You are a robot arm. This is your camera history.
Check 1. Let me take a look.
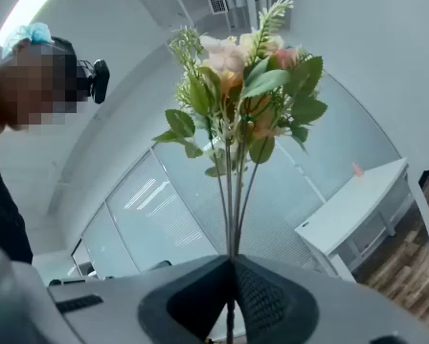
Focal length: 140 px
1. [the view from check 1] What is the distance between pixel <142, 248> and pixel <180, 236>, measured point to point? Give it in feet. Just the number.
1.8
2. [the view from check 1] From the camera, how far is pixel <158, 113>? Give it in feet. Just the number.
5.7
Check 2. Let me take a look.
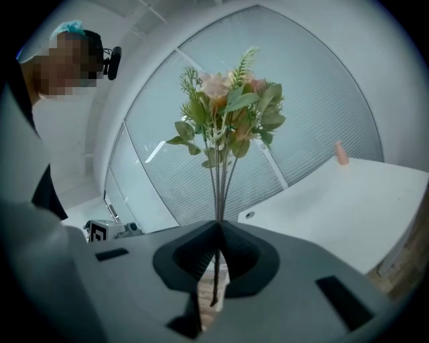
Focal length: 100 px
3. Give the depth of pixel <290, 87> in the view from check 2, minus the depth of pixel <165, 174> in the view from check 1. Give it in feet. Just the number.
-3.6
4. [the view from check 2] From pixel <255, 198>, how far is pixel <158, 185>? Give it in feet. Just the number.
3.1
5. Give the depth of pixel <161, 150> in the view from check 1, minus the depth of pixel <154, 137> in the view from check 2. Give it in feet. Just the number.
2.5
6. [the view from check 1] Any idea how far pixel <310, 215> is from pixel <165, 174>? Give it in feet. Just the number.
5.0
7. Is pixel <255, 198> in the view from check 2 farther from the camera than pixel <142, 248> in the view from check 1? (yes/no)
no
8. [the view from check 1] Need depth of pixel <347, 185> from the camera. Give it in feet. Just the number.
3.1
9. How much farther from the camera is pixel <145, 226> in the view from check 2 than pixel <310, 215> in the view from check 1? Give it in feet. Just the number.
0.7
